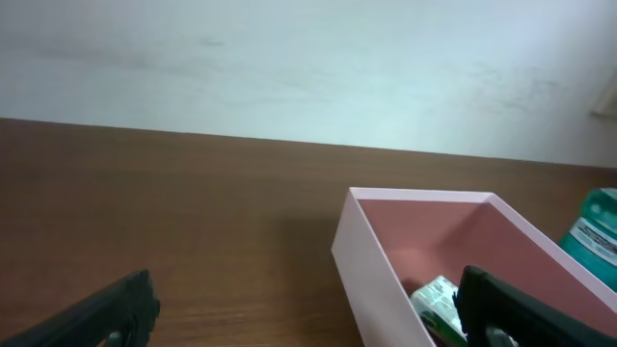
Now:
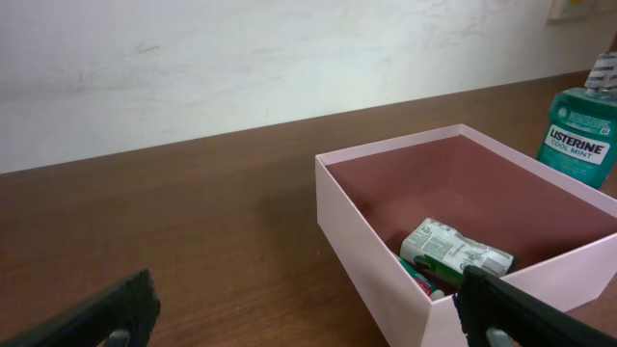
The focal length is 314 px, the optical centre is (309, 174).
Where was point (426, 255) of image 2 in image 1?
[434, 313]
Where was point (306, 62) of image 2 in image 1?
[352, 92]
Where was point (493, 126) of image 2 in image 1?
[516, 200]
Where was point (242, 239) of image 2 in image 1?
[256, 247]
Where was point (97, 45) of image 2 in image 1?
[167, 29]
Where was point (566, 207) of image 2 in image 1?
[584, 304]
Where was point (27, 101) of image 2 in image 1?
[89, 63]
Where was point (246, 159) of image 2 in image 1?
[273, 169]
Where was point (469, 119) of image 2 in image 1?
[495, 187]
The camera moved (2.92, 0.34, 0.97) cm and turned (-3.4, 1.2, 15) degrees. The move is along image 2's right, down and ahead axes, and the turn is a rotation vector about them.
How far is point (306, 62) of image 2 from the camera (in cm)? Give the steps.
Match in image 1: (352, 92)
Lens distortion: small
Without the rotation = (352, 92) rotated by (3.4, -1.2, -15) degrees = (321, 64)
Parallax in x = 321 - 306 = 15 px
Pixels from centre = 321 - 309 = 12 px
Depth = (focal length · move right - pixels from centre · move ahead) / parallax = (314 · 2.92 - 12 · 0.97) / 15 = (916.88 - 11.64) / 15 = 905.24 / 15 = 60.3 cm
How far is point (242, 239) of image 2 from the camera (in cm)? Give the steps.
Match in image 1: (256, 247)
Lens distortion: small
Without the rotation = (256, 247) rotated by (3.4, -1.2, -15) degrees = (268, 240)
Parallax in x = 268 - 242 = 26 px
Pixels from centre = 268 - 309 = -41 px
Depth = (focal length · move right - pixels from centre · move ahead) / parallax = (314 · 2.92 - (-41) · 0.97) / 26 = (916.88 - (-39.77)) / 26 = 956.65 / 26 = 36.8 cm
